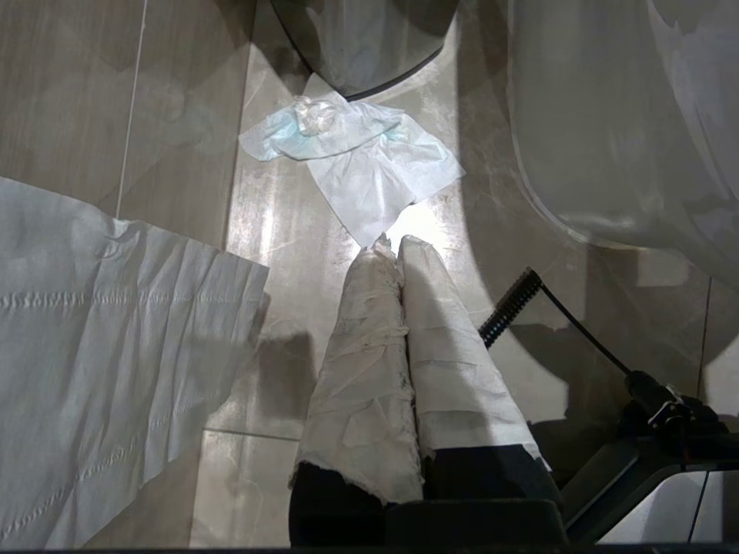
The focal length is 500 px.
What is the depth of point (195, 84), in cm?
47.6
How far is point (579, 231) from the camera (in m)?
0.618
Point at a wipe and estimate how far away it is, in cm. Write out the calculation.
Position in the image: (382, 164)
Edge pixels: (322, 192), (390, 108)
Apparent size = √((390 − 322)² + (192 − 108)²) = 108 px
Physical size ≈ 13.6 cm
Distance from the camera = focal length × physical size ÷ apparent size = 500 × 13.6 ÷ 108 = 63.0 cm
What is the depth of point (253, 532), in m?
0.635
